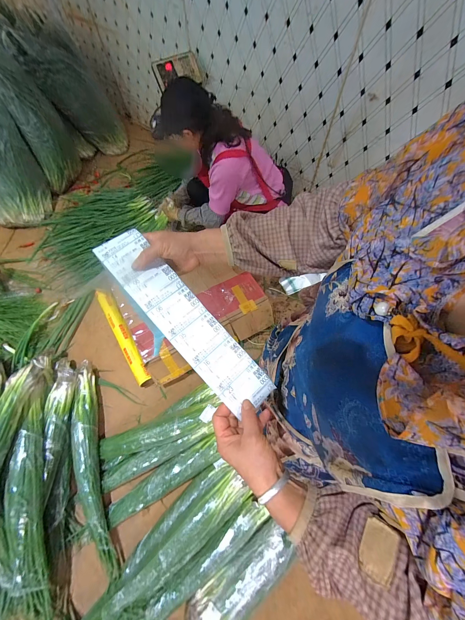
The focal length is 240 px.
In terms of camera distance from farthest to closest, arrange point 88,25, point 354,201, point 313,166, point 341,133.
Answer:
point 88,25 → point 313,166 → point 341,133 → point 354,201

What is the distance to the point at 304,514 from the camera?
0.851 ft

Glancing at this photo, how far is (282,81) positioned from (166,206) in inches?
32.19

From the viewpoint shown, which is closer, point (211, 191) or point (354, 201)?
point (354, 201)

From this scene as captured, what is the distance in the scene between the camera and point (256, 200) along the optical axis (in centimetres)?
110.8

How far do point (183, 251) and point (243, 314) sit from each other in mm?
865

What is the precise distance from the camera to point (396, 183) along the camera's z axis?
0.241 m

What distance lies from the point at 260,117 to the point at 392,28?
2.183 feet

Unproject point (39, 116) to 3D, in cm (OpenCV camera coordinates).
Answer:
(-118.8, -119.6, 148.5)

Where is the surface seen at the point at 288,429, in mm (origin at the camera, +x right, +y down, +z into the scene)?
(102, 221, 443)

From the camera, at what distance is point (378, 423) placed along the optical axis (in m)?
0.183

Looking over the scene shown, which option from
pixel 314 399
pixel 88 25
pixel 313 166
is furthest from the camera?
pixel 88 25

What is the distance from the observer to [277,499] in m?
0.269

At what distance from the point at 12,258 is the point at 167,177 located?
108.2cm

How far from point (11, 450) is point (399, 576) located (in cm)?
118.2

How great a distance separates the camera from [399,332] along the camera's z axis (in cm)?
18.7

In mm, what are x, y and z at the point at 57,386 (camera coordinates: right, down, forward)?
(-761, 335, 1047)

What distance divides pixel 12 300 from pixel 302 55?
186.3cm

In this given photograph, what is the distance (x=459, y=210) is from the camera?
0.184 meters

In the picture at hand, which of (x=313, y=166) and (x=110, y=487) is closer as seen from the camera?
(x=110, y=487)

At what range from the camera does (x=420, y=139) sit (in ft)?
0.729

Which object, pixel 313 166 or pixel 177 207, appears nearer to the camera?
pixel 177 207

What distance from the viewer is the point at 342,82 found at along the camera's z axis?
102.7cm
